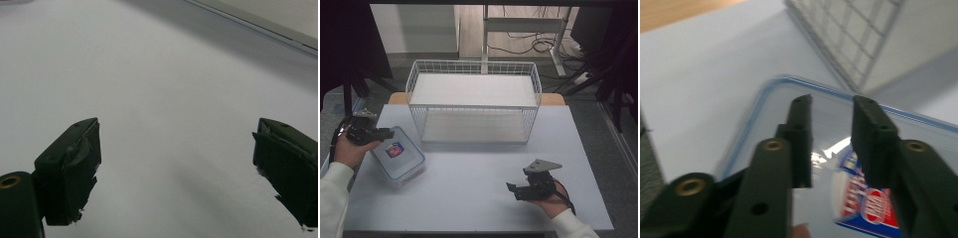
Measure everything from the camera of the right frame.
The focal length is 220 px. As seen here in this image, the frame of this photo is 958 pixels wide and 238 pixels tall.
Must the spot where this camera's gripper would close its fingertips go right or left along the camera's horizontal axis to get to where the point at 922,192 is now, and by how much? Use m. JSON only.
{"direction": "right", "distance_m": 0.018}

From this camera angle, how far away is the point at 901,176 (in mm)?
66

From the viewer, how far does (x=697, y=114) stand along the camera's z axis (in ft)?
0.739

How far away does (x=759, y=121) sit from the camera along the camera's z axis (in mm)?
221

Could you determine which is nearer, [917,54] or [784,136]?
[784,136]

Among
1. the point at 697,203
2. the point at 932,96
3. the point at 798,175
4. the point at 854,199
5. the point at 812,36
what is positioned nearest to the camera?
the point at 697,203

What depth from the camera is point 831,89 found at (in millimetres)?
228

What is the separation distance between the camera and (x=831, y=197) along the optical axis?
0.611 ft

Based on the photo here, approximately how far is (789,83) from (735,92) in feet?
0.189

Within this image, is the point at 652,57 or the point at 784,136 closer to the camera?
the point at 784,136

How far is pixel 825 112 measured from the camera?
0.721ft

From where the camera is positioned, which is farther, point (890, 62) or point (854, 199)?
point (890, 62)

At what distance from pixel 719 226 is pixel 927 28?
0.317 meters

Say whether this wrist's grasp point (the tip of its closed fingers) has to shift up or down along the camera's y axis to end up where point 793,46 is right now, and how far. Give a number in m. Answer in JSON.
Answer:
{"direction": "up", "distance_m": 0.081}

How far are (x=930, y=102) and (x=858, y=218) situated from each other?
0.148 metres

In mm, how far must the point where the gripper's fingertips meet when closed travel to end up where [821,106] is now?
117

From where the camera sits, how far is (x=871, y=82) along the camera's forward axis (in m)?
0.234

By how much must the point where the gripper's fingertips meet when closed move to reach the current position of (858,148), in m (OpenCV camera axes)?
(0.012, 0.018, -0.013)

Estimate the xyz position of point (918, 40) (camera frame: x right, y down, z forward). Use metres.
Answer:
(0.151, -0.100, 0.259)

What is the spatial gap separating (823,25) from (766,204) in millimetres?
260

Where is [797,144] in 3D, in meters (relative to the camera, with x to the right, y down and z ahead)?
(0.000, 0.010, 0.084)

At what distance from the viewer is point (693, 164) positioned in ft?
0.670

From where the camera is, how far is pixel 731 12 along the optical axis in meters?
0.281

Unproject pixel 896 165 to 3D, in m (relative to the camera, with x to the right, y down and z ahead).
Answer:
(0.034, 0.016, 0.071)

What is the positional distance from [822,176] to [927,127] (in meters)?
0.123

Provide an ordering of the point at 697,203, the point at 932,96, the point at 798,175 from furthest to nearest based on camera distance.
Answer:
the point at 932,96 → the point at 798,175 → the point at 697,203

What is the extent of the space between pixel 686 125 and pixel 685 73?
2.43 inches
